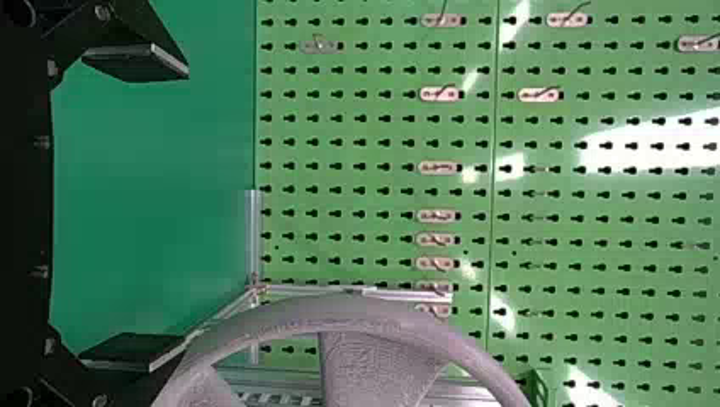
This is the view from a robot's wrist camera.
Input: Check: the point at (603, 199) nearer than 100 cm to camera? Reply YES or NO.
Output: YES
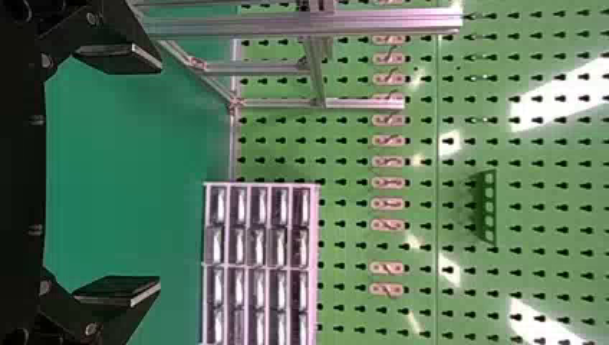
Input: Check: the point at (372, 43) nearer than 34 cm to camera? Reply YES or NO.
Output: NO
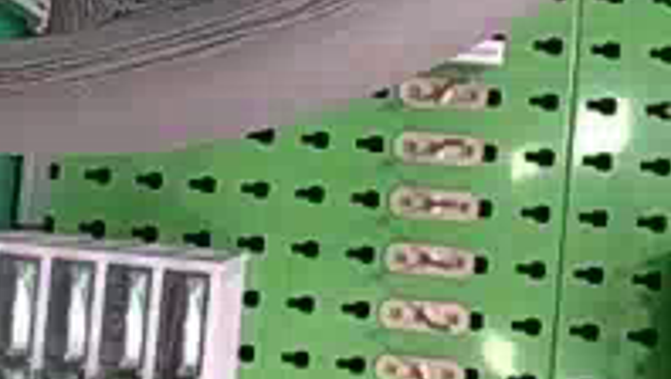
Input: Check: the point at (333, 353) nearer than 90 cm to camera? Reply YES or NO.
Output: YES
